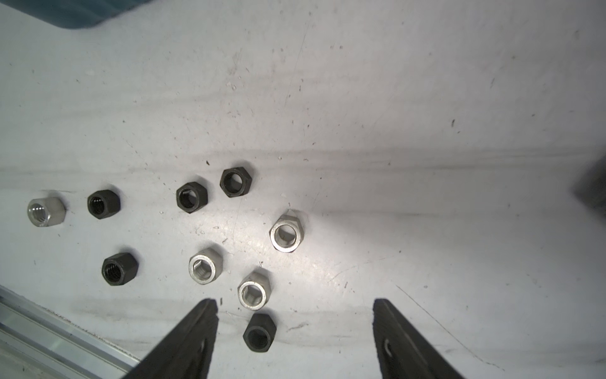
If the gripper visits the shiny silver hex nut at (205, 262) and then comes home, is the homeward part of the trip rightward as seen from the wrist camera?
yes
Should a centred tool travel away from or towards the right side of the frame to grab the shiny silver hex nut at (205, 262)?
away from
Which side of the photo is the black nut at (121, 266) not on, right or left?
right
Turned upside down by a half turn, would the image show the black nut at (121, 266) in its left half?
no
